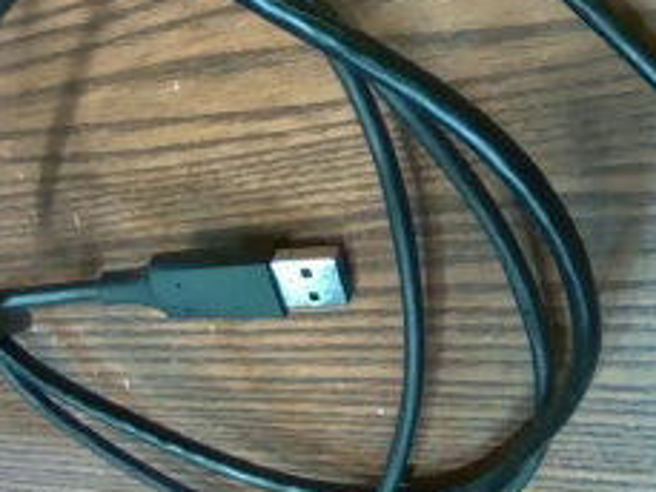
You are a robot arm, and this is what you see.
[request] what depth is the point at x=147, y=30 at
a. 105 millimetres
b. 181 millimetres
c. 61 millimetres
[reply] b
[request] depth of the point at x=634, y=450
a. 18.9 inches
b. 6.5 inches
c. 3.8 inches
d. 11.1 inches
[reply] b
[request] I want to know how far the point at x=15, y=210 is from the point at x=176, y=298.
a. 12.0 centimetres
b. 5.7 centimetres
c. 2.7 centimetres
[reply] b
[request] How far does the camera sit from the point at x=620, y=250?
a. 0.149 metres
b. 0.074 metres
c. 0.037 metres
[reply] a
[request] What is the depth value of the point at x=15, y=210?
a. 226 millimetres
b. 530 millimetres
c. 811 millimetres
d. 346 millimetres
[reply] a
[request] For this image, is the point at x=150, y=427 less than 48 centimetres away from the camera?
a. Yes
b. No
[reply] a
